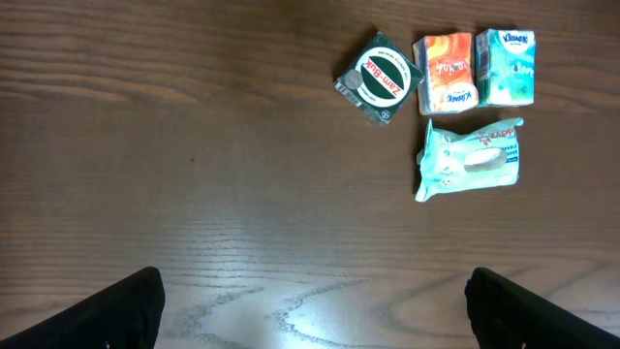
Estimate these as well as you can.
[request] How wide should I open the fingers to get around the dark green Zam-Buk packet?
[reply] 5.9 centimetres.
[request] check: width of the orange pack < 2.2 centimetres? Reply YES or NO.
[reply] NO.
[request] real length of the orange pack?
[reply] 7.2 centimetres.
